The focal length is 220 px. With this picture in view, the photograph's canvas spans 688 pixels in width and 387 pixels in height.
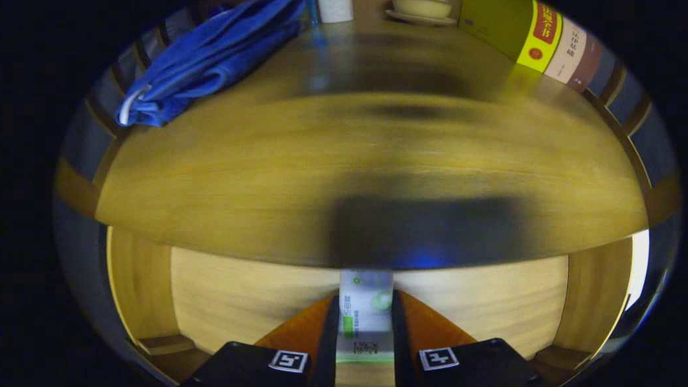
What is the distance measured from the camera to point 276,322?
14.0 cm

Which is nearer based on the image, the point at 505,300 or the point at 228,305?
the point at 505,300

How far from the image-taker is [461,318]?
117mm

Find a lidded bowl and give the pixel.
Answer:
[421, 4]

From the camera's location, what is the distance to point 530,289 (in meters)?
0.108

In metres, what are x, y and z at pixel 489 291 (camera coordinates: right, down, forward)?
(0.108, 0.083, 0.118)

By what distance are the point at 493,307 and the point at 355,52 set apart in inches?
11.18

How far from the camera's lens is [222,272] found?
15.9 centimetres

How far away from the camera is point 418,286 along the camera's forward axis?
131 millimetres

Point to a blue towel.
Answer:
[216, 53]

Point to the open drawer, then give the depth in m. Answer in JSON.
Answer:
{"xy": [236, 297], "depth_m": 0.151}

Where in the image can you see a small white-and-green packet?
(366, 310)

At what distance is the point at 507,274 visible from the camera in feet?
0.389

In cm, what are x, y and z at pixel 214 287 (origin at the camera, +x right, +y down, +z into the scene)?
(-12.5, 9.5, 15.6)

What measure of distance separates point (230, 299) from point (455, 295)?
19.0 cm

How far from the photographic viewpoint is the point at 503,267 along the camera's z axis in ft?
0.397

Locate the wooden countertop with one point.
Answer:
(334, 172)

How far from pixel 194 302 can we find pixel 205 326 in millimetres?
33

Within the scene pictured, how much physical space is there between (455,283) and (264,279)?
14.6cm

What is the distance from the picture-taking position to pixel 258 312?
144mm
